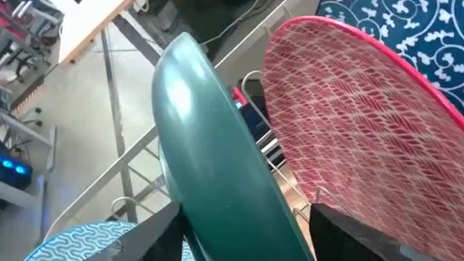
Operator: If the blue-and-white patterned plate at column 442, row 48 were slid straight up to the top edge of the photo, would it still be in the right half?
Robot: yes
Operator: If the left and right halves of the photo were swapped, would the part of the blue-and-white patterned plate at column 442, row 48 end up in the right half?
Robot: no
